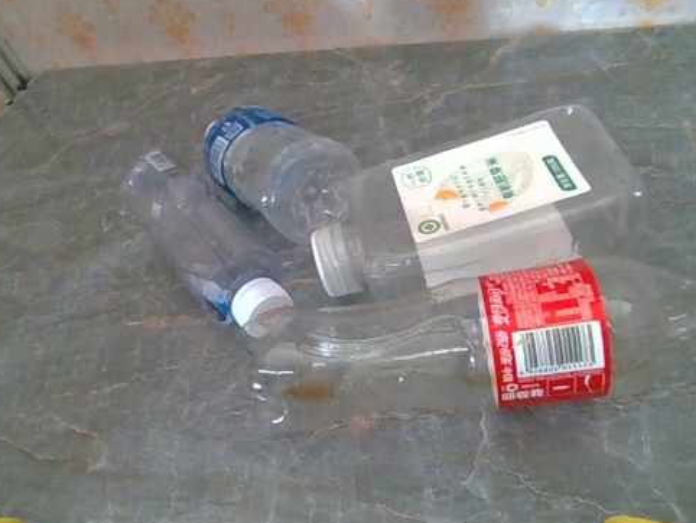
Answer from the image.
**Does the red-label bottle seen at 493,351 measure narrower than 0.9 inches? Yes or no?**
no

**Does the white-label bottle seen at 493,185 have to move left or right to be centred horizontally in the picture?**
left

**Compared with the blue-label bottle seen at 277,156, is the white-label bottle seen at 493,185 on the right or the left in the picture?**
right

